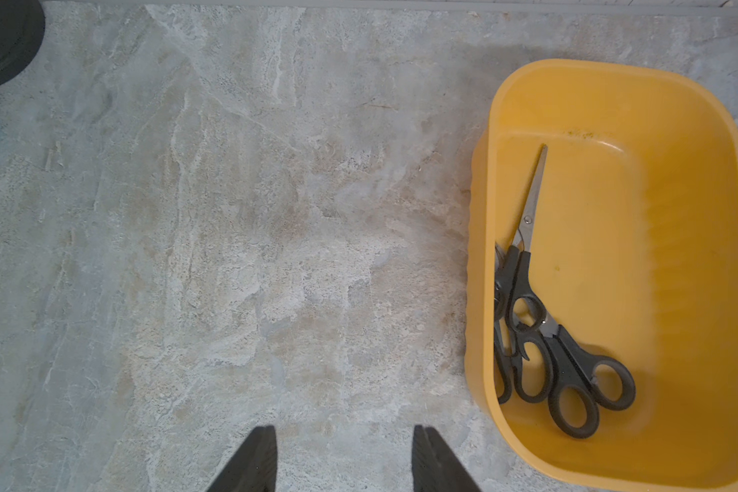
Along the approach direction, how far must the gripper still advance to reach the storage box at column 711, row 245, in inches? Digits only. 5.3
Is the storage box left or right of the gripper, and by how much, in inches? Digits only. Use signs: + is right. 9.4
